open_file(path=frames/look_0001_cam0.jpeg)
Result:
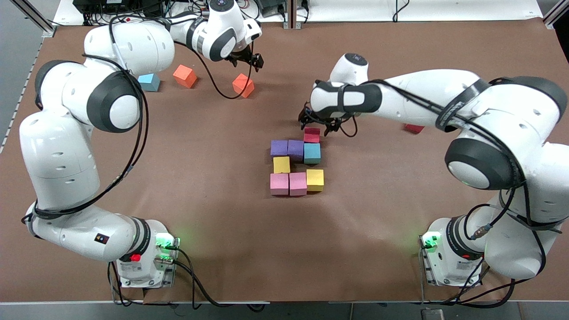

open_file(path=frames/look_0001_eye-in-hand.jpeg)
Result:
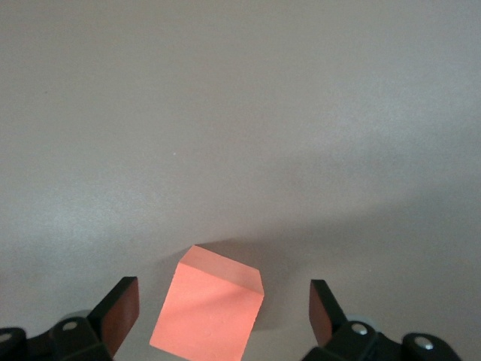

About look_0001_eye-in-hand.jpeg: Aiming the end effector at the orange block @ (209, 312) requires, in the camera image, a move down.
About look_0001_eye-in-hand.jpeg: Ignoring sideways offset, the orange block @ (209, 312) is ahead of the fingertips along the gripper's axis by 3 cm.
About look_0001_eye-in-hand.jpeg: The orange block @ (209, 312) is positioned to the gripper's left.
